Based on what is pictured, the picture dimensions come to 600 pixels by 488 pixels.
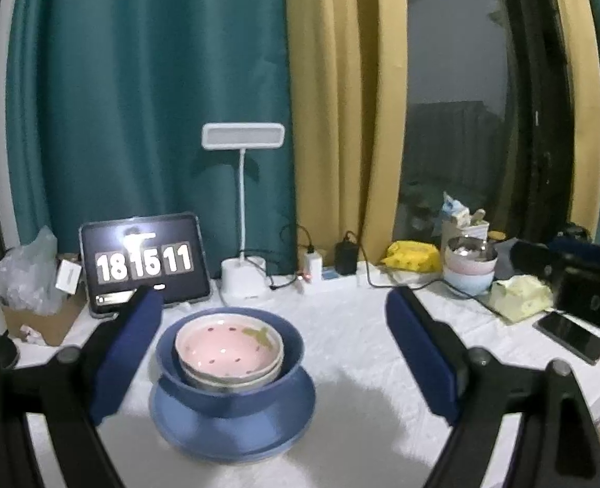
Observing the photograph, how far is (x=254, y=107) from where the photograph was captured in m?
0.63

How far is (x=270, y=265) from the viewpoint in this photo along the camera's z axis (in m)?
0.74

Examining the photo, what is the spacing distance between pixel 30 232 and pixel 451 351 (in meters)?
0.71

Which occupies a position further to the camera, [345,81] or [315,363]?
[345,81]

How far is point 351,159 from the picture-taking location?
0.69 m

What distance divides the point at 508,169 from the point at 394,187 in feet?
3.32

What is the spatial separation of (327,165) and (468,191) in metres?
0.96

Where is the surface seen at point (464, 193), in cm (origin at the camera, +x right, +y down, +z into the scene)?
(73.7, -20.5, 128.5)

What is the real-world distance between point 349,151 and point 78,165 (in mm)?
582

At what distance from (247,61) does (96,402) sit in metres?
0.67

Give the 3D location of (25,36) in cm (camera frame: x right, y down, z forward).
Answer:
(-52.2, -37.9, 34.0)

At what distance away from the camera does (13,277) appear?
1.170 feet

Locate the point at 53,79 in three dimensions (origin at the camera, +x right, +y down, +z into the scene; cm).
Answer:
(-48.1, -30.9, 42.6)

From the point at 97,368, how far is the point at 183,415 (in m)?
0.32

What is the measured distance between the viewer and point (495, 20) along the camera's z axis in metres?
0.99

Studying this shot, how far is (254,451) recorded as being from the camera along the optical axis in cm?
29.7

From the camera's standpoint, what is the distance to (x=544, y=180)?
101.5cm

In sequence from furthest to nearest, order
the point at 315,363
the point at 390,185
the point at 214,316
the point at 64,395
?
the point at 390,185
the point at 315,363
the point at 214,316
the point at 64,395

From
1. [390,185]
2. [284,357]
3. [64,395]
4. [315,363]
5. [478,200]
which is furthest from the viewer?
[478,200]

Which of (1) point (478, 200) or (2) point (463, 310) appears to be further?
(1) point (478, 200)

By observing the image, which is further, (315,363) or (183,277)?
(183,277)

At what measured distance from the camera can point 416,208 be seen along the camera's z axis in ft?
3.55

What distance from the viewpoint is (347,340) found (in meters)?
0.52
